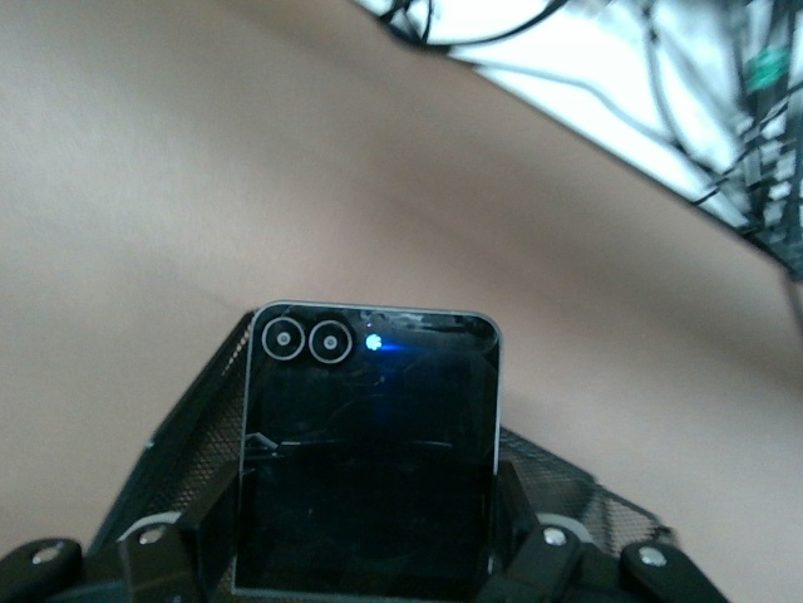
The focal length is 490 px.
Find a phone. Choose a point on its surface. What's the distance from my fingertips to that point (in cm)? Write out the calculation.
Where the fingertips would meet: at (372, 480), depth ≈ 16.4 cm
Phone: at (369, 459), depth ≈ 14.3 cm
Ahead = object depth − fingertip depth = 14.3 − 16.4 = -2.1 cm
Right of the fingertips ≈ 0.0 cm
Down from the fingertips ≈ -1.4 cm
Straight-line distance = √(ahead² + right² + down²) = √((-2.1)² + 0.0² + (-1.4)²) = 2.5 cm
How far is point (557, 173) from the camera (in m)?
0.318
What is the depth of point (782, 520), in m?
0.354
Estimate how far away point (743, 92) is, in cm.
34.3
